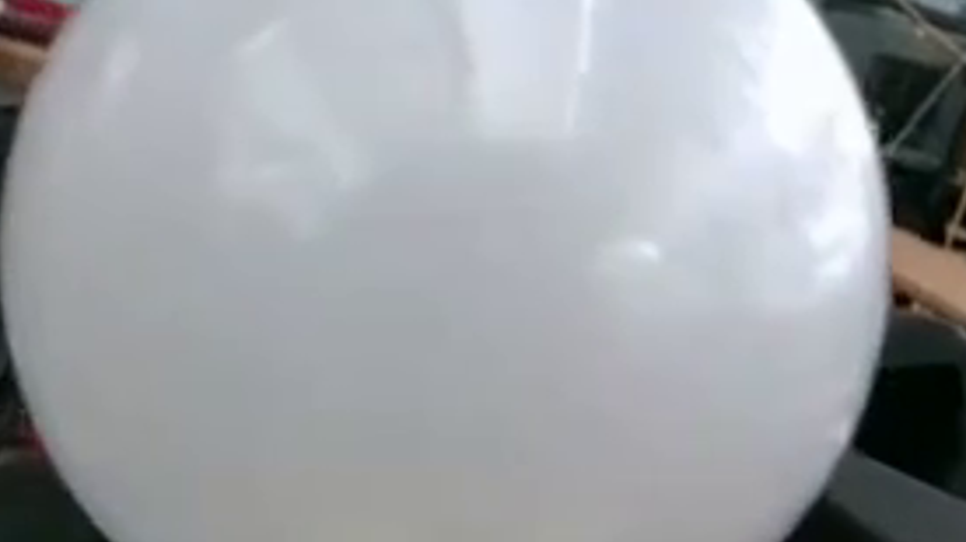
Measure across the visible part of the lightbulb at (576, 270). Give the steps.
Physical size: about 5.1 cm
Endpoints: (90, 516), (869, 124)
Size in the image = sqrt((869 - 90)^2 + (516 - 124)^2) = 872 px
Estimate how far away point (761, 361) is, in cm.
6.1
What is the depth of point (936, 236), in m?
3.734
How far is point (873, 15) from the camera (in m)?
4.638
